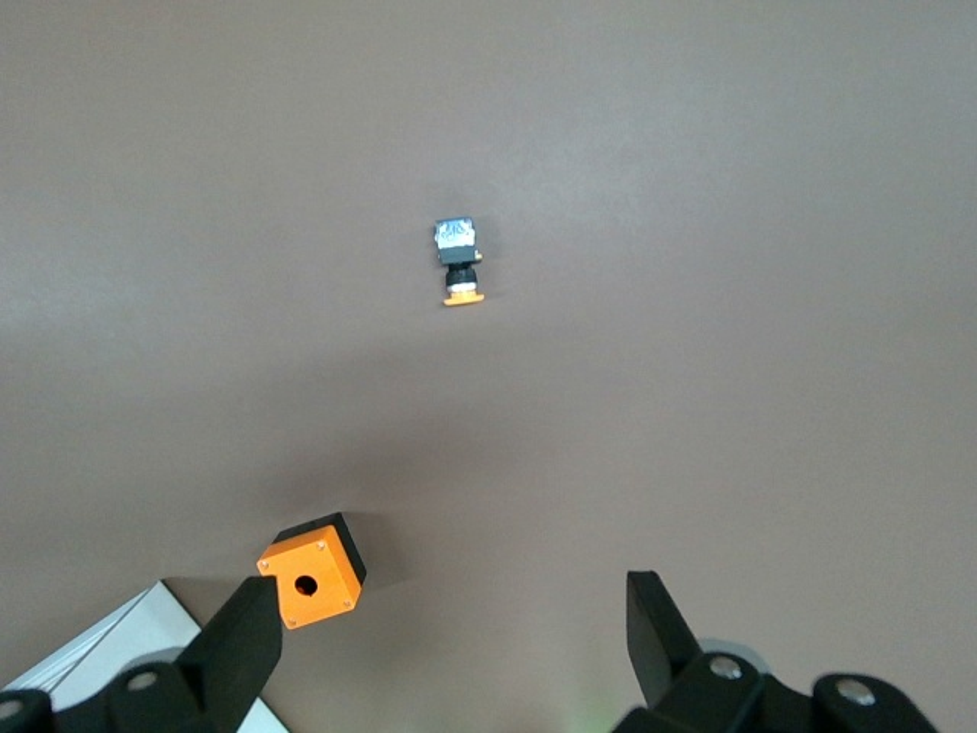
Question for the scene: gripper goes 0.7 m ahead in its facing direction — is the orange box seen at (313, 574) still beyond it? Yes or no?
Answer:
no
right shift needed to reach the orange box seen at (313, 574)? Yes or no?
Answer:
no
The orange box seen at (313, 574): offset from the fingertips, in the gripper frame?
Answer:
left: 0.155 m, down: 0.181 m, forward: 0.378 m
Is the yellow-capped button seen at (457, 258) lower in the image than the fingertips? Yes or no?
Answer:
no
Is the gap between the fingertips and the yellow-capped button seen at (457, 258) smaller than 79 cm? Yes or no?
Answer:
yes
